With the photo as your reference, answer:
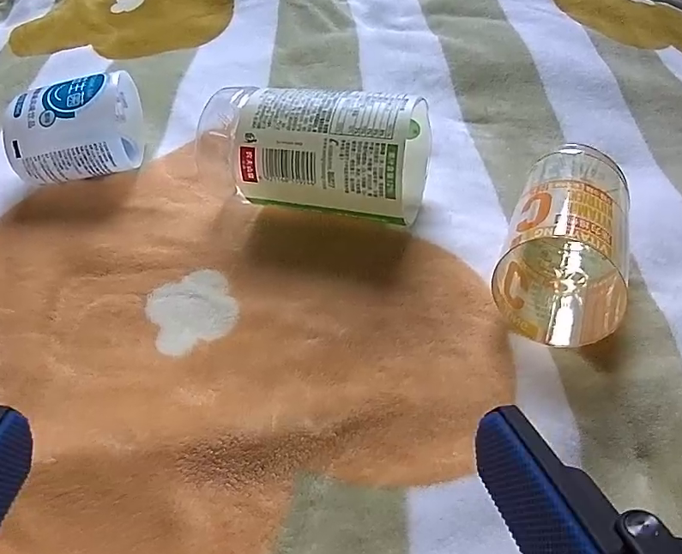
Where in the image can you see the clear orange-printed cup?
(564, 248)

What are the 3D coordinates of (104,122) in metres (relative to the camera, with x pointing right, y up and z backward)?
(-0.125, 0.084, -0.255)

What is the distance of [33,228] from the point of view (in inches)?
10.17

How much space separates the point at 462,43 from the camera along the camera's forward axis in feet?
1.284

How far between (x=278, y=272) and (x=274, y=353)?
1.81 inches

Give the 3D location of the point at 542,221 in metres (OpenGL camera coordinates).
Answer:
(0.082, 0.022, -0.203)

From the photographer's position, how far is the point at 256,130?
0.775ft

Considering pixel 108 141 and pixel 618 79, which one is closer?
pixel 108 141

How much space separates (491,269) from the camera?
0.810ft

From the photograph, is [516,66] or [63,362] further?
[516,66]

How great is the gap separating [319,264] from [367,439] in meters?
0.090

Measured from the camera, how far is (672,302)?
0.237m

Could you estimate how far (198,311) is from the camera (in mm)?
230

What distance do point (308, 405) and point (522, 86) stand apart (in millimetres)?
293

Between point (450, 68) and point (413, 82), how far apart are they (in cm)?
3.6

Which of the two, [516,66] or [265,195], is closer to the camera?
[265,195]

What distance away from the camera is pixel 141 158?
0.963 feet

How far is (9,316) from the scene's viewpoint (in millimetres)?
219
